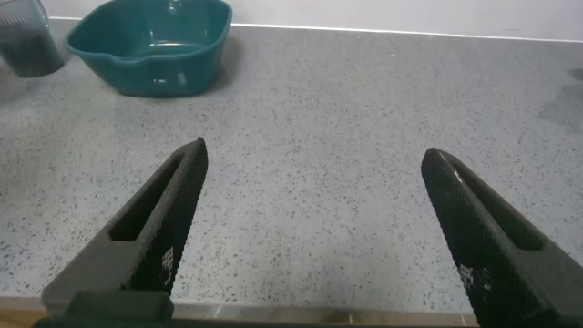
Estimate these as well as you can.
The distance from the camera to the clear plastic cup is 44cm.
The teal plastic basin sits 53cm from the camera.
